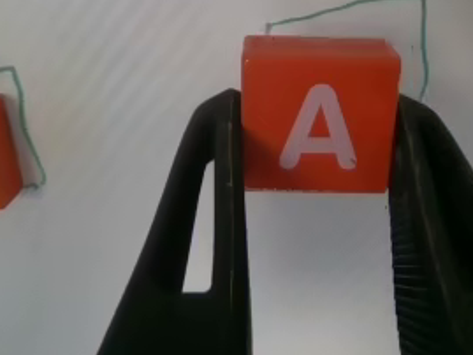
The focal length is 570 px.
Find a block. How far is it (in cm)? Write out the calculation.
Position in the image: (317, 81)
Endpoints: (244, 111), (395, 117)
Size in the image = √((395 - 244)² + (117 - 111)²) = 151 px
True size ≈ 3.0 cm
Distance from the camera = focal length · true size / size in the image = 570 · 3.0 / 151 = 11.3 cm
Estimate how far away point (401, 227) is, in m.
0.104
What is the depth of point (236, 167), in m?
0.103
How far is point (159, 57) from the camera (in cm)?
15.4
